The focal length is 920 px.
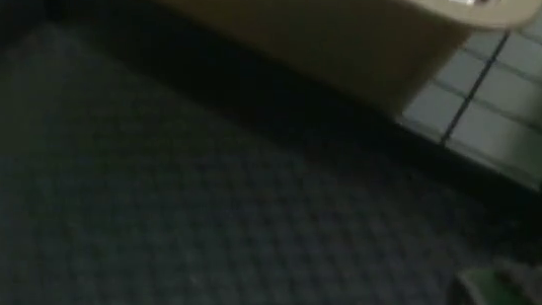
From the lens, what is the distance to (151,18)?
46.8 cm

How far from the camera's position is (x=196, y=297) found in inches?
14.15

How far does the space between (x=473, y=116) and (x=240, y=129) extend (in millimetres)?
129

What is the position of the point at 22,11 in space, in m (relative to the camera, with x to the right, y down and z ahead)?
(-0.124, -0.071, 0.449)

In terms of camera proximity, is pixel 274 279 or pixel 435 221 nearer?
pixel 274 279

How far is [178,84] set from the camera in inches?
17.77

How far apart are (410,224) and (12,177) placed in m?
0.175

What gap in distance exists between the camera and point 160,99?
440mm

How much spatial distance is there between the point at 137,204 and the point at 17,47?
117 millimetres

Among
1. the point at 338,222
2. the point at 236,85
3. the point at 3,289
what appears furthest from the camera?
the point at 236,85

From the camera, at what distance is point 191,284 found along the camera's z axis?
0.363 meters

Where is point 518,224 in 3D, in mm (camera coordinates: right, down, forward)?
(110, 32, 428)

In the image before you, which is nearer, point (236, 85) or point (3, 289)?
point (3, 289)

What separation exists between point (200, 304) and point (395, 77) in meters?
0.152

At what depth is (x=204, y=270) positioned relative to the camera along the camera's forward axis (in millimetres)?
370

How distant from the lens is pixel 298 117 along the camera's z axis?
1.481 ft

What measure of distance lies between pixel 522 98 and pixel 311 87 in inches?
5.04

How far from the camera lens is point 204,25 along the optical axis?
47.1 cm

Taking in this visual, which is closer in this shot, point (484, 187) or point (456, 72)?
point (484, 187)

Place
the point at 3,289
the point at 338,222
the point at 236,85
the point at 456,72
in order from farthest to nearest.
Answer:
the point at 456,72 → the point at 236,85 → the point at 338,222 → the point at 3,289

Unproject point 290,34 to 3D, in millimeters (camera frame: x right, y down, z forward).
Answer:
(9, -58, 452)

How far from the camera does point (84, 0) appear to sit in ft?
1.539
